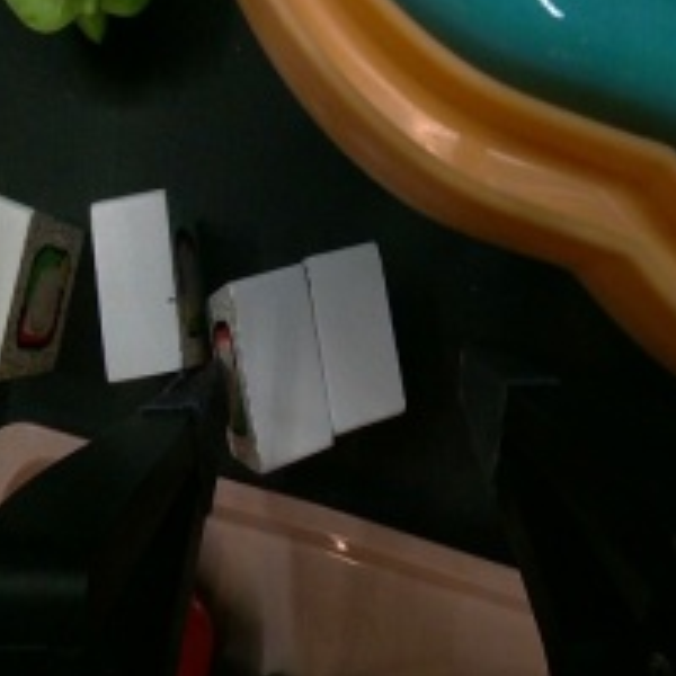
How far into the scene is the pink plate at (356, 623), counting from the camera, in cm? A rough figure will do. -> 19cm
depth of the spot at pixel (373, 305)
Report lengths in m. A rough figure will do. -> 0.15m
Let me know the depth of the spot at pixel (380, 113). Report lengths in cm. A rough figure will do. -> 6cm
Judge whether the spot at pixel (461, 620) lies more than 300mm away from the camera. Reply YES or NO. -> NO
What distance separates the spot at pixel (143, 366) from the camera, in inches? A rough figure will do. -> 6in
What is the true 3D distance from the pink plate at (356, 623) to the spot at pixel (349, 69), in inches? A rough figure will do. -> 6in
